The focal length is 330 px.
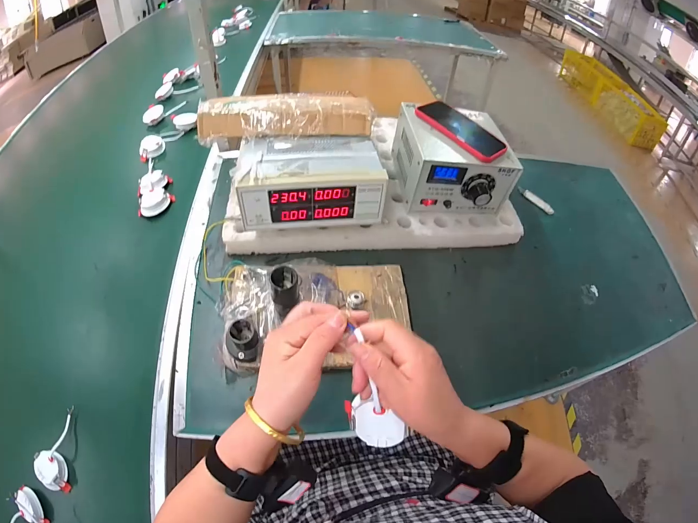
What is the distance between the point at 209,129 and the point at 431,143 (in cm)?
36.8

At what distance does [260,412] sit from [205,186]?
0.544 meters

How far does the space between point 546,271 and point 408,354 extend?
0.467m

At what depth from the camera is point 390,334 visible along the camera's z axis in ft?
0.910

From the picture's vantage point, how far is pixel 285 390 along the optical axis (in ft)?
0.835

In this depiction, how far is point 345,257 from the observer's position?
0.569m

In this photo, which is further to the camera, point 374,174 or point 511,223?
point 511,223

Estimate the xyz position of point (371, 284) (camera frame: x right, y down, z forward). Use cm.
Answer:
(3.5, 3.7, 51.8)

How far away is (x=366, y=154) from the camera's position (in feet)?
1.635

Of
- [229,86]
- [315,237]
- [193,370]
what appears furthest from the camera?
[229,86]

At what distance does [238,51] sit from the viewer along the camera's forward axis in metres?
1.161

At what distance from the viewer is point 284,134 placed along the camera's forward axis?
1.661 feet

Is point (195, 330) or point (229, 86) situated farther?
point (229, 86)

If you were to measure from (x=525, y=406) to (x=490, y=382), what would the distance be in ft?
3.086

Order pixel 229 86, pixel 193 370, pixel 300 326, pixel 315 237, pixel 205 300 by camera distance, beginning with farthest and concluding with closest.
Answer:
pixel 229 86 → pixel 315 237 → pixel 205 300 → pixel 193 370 → pixel 300 326

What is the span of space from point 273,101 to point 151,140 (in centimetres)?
46.1

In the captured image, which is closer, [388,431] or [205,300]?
[388,431]

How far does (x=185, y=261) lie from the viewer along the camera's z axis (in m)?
0.544

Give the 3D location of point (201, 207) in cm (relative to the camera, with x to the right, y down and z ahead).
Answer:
(-29.6, -10.6, 61.5)

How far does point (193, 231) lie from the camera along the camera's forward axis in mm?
580

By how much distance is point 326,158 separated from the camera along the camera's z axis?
48.0 centimetres

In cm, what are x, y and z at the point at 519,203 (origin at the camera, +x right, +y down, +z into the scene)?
(38.4, -12.8, 67.4)

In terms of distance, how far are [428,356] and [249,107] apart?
1.531ft
